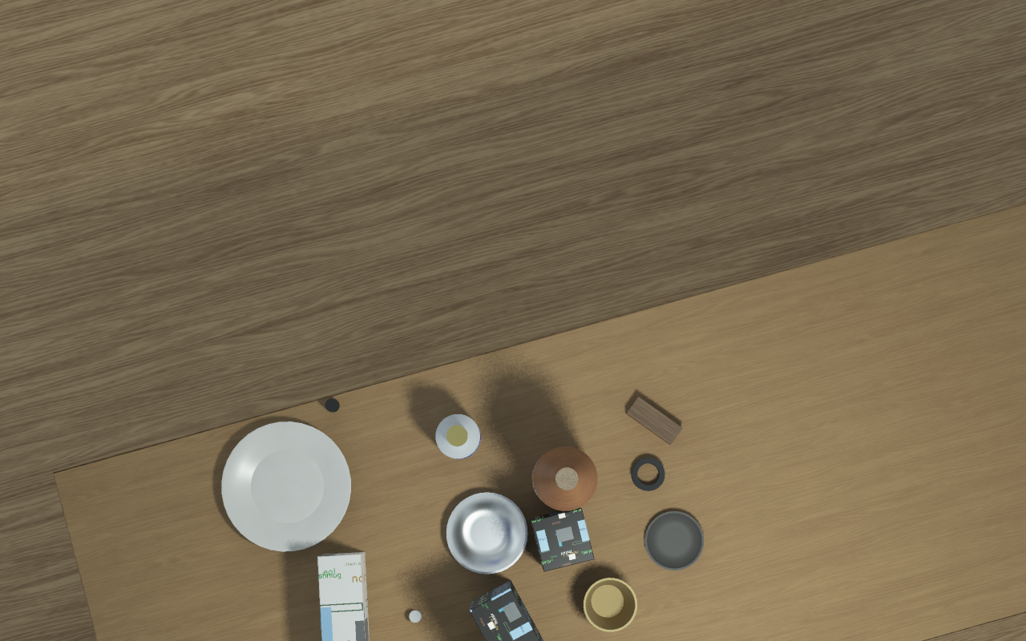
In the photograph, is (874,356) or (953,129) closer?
(874,356)

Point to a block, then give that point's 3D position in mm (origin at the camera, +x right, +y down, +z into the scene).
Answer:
[654, 421], at (206, 147, 3187)

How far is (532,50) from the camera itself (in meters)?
4.209

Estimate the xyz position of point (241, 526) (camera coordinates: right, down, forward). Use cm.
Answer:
(-39.5, 30.1, 318.3)

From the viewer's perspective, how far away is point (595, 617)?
10.344 ft

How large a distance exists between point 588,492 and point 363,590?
38.8 centimetres

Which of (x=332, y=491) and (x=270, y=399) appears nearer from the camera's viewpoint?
(x=332, y=491)

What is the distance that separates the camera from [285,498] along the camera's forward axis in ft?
10.501

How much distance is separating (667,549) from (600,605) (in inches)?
5.01

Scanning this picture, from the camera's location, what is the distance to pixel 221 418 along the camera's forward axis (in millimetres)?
4158

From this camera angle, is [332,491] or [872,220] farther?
[872,220]

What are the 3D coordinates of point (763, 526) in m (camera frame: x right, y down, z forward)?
(0.367, 0.303, 3.202)

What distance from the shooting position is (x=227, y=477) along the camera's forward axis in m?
3.188

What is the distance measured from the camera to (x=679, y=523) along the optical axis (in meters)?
3.198

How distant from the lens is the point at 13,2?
4.215m

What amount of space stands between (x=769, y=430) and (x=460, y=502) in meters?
0.467

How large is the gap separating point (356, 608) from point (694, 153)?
143.5cm

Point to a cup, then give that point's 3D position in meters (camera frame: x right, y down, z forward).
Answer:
(610, 604), at (0.142, 0.415, 3.190)

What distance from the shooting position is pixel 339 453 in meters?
3.189
